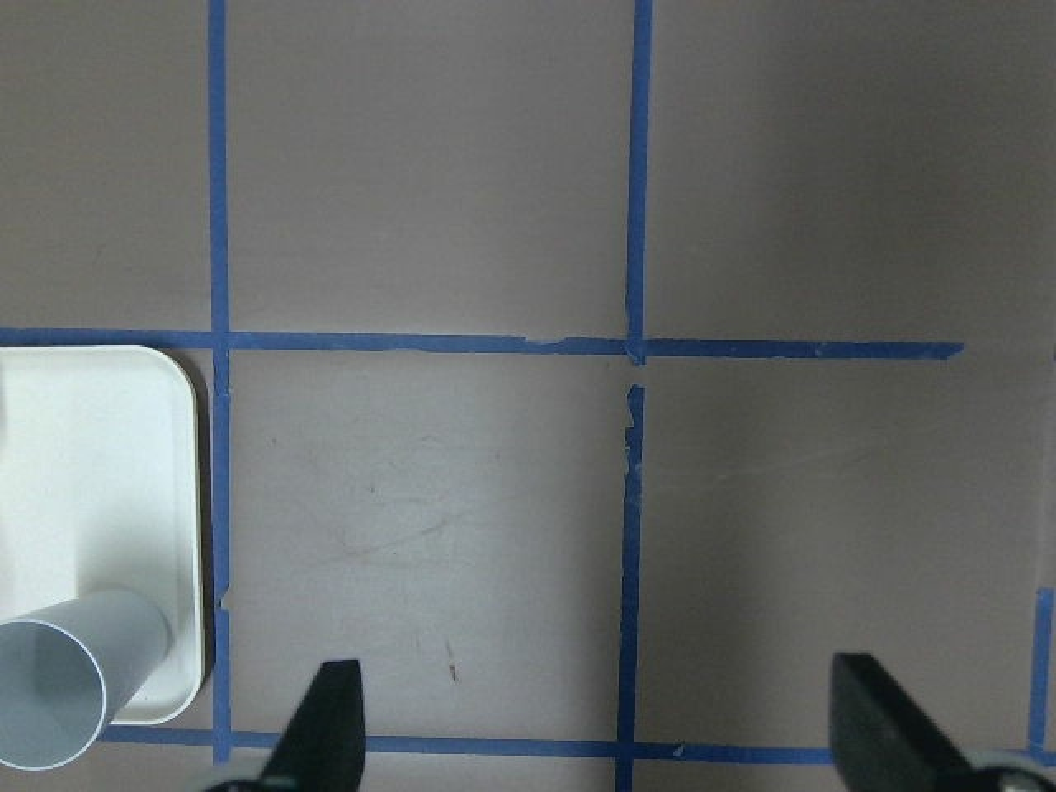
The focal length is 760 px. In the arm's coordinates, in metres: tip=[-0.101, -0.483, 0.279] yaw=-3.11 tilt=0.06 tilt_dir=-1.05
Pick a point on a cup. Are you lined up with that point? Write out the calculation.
Cup: pixel (68, 667)
Where the gripper would land: (567, 469)
Gap right in the image ≈ -0.283 m
Gap up in the image ≈ -0.105 m
Image right, in the arm's axes = (cos(yaw), sin(yaw)) = (cos(-3.11), sin(-3.11)) = (-1.000, -0.032)
Image up, in the arm's axes = (-sin(yaw), cos(yaw)) = (0.032, -1.000)
Move = gap right × image right + gap up × image up = -0.283 × (-1.000, -0.032) + (-0.105) × (0.032, -1.000) = (0.280, 0.114) m
Target = tip + move = (-0.101, -0.483) + (0.280, 0.114) = (0.179, -0.369) m
Distance to move = √(0.280² + 0.114²) = 0.302 m
Lined up (within 0.02 m)? 0.302 ≥ 0.02, so no
